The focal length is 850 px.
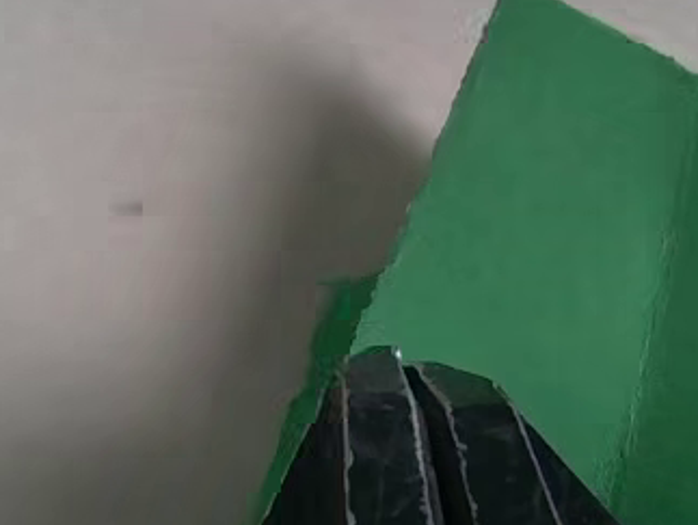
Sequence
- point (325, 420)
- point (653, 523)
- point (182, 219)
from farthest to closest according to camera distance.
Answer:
point (182, 219) → point (653, 523) → point (325, 420)

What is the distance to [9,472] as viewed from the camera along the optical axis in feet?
0.356

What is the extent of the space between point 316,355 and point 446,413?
0.208ft

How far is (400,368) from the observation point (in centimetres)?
8.9

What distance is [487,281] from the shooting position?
0.131 m

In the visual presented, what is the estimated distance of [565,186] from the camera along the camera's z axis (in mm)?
148

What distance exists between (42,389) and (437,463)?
68 millimetres

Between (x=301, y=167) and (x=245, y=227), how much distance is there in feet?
0.075

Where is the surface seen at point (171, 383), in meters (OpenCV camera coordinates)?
(-0.026, 0.018, 0.125)

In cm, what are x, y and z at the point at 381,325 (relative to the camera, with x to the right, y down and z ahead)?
(0.5, 0.9, 12.1)

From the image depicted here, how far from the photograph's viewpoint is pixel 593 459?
123mm

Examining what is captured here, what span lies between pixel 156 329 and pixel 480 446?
0.237ft

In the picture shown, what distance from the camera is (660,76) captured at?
17.0 cm

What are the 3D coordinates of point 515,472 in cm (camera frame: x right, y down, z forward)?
(1.4, 1.7, 6.9)

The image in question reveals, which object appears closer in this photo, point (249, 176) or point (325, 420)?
point (325, 420)

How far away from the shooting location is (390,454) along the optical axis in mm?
70

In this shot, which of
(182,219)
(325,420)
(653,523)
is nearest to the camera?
(325,420)

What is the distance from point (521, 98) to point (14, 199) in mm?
90

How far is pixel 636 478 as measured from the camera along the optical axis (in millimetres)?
122

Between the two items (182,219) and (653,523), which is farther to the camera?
(182,219)

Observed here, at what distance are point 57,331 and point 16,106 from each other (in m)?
0.050

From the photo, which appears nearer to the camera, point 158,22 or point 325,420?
point 325,420

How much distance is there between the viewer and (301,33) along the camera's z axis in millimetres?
199
